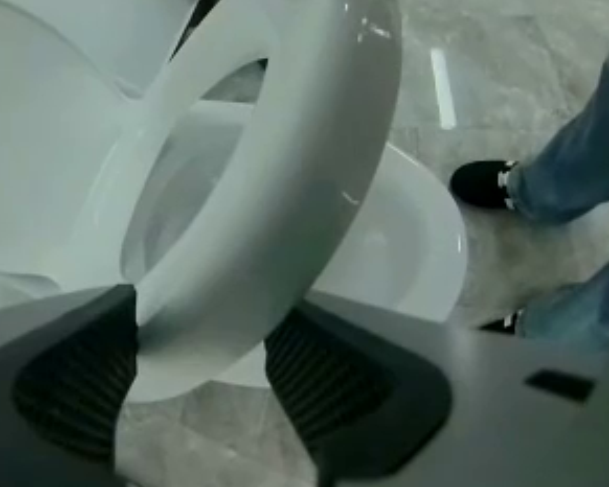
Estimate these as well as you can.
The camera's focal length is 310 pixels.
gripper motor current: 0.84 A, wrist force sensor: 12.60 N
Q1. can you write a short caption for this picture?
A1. a gripper holds a white toilet seat while someone stands nearby on a grey tiled floor.

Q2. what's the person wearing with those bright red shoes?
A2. the shoes are actually black, worn with blue jeans.

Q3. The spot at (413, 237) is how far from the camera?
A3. approx. 35.6 cm

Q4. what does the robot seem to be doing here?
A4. it looks like the gripper is raising or lowering a toilet seat.

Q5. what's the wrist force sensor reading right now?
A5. the wrist force sensor reads 12.60 N.

